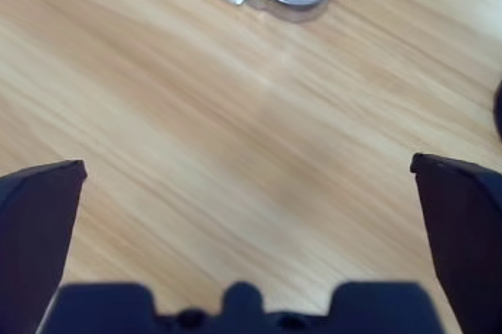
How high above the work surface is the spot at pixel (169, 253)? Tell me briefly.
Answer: Its height is 0 mm.
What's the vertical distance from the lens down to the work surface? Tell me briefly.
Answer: The camera is at 341 mm.
